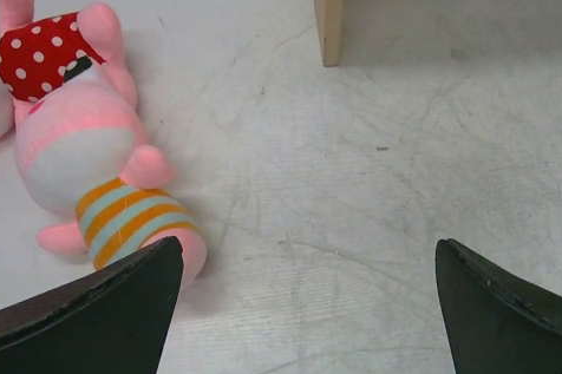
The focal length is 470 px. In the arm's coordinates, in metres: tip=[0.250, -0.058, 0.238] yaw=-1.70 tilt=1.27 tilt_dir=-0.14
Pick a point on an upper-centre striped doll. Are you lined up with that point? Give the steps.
Upper-centre striped doll: at (87, 165)
Spot straight below the gripper: (313, 325)
Gap right in the picture ≈ -0.155 m
Gap up in the picture ≈ 0.094 m
Picture right, in the arm's axes = (cos(yaw), sin(yaw)) = (cos(-1.70), sin(-1.70)) = (-0.129, -0.992)
Picture up, in the arm's axes = (-sin(yaw), cos(yaw)) = (0.992, -0.129)
Move = gap right × picture right + gap up × picture up = -0.155 × (-0.129, -0.992) + 0.094 × (0.992, -0.129) = (0.113, 0.142) m
Goal = tip + move = (0.250, -0.058) + (0.113, 0.142) = (0.363, 0.084) m
Length of the move = √(0.113² + 0.142²) = 0.181 m
Lined up (within 0.02 m)? 0.181 ≥ 0.02, so no
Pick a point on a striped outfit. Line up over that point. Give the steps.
Striped outfit: at (119, 217)
Spot straight below the gripper: (313, 325)
Gap right in the picture ≈ -0.132 m
Gap up in the picture ≈ 0.061 m
Picture right, in the arm's axes = (cos(yaw), sin(yaw)) = (cos(-1.70), sin(-1.70)) = (-0.129, -0.992)
Picture up, in the arm's axes = (-sin(yaw), cos(yaw)) = (0.992, -0.129)
Move = gap right × picture right + gap up × picture up = -0.132 × (-0.129, -0.992) + 0.061 × (0.992, -0.129) = (0.078, 0.123) m
Goal = tip + move = (0.250, -0.058) + (0.078, 0.123) = (0.328, 0.065) m
Length of the move = √(0.078² + 0.123²) = 0.146 m
Lined up before the move (within 0.02 m)? 0.146 ≥ 0.02, so no
